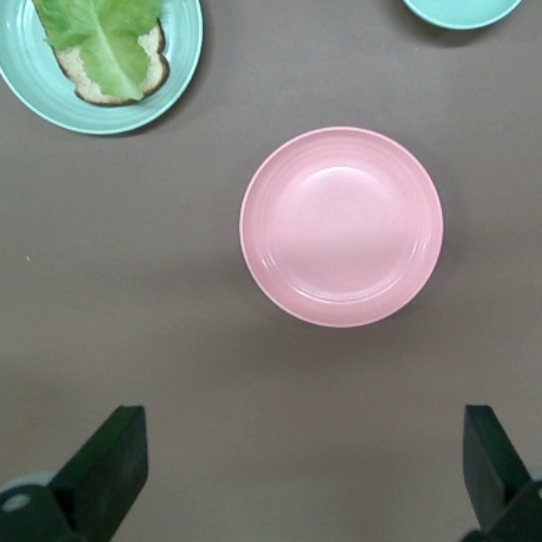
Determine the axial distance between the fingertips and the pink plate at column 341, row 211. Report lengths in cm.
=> around 38.6 centimeters
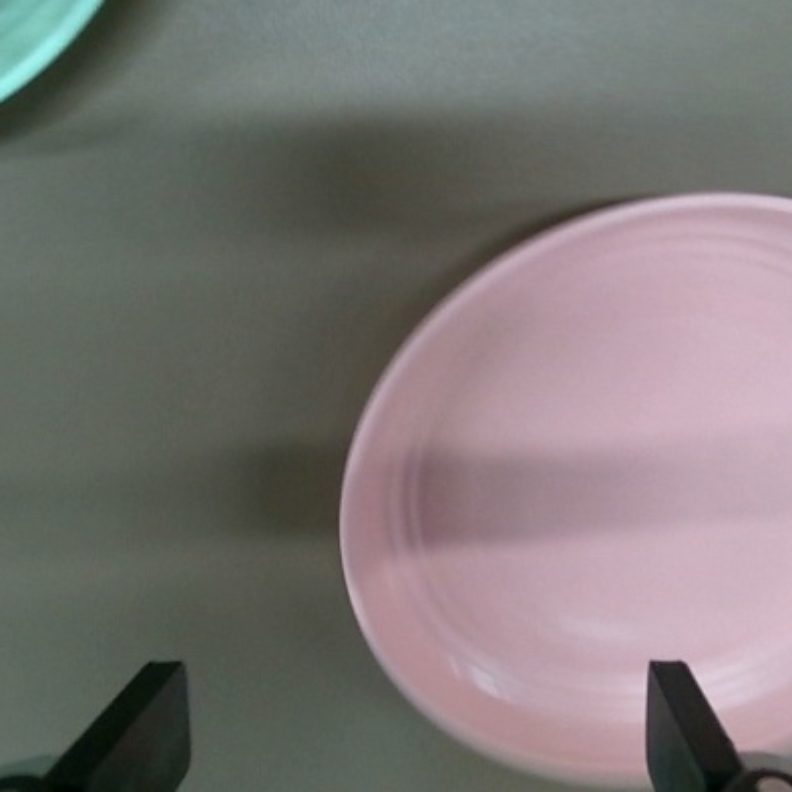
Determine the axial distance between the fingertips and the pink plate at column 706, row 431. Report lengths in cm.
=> around 7.9 centimeters
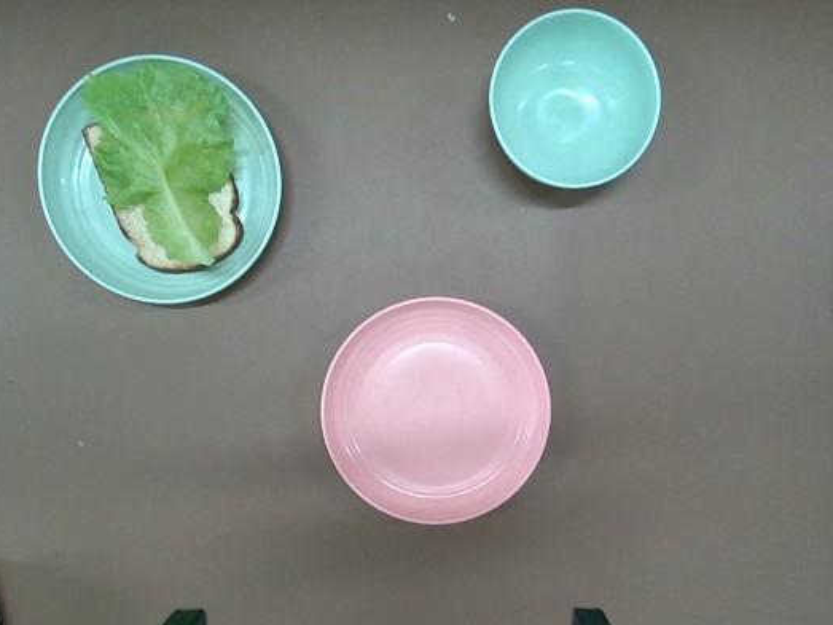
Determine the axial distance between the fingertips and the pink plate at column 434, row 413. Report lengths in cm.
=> around 39.3 centimeters
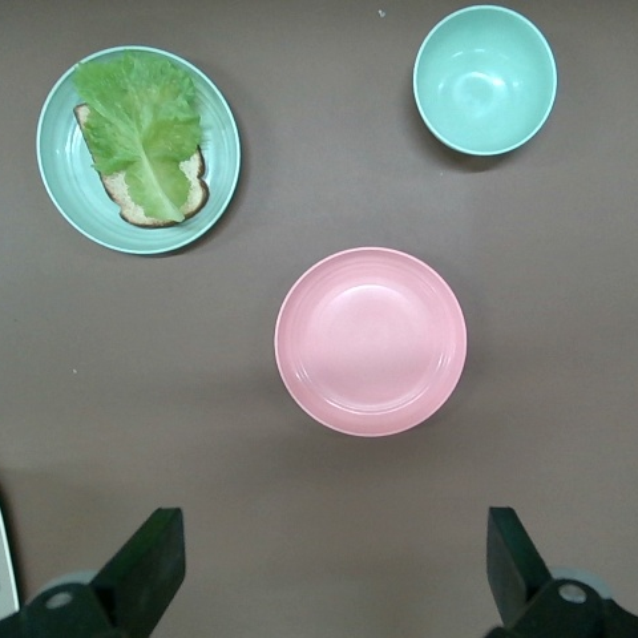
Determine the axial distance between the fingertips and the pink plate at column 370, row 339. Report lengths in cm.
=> around 39.3 centimeters
